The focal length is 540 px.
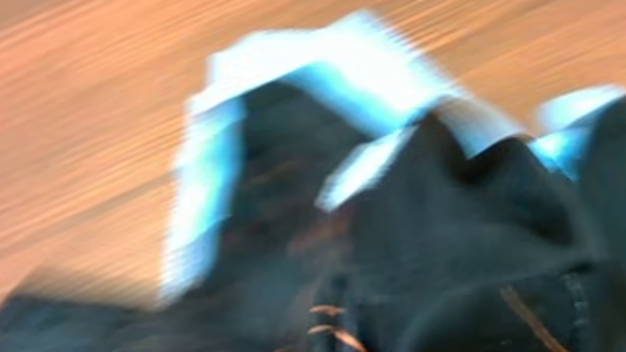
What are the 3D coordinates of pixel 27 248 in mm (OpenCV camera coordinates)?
(-161, 42, 320)

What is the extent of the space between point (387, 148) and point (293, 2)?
0.459 ft

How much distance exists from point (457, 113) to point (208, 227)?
0.155 m

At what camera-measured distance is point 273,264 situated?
0.278m

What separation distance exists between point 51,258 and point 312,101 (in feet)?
0.561

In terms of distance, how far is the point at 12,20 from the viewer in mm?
403

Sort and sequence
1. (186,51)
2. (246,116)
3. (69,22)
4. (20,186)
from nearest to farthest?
(246,116) → (20,186) → (186,51) → (69,22)

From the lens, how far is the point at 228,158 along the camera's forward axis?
312 mm

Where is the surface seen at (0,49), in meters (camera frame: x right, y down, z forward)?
(-0.210, -0.085, 0.394)

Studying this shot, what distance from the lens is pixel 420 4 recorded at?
1.156 feet

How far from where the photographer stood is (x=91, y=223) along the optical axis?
321mm

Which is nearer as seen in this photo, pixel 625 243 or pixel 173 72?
pixel 625 243

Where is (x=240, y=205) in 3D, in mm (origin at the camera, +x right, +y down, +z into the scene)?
(-39, 16, 299)

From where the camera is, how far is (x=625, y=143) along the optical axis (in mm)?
265

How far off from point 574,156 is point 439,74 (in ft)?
0.319

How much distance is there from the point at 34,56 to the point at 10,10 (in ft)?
0.154

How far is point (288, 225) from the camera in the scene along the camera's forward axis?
0.286m

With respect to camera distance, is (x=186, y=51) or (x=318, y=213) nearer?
(x=318, y=213)

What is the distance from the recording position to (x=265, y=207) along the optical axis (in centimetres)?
29.5

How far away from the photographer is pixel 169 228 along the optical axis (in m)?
0.311

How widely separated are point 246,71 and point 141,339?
0.163 meters

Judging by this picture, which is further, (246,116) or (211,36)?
(211,36)

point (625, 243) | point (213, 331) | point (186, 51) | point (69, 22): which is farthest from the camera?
point (69, 22)
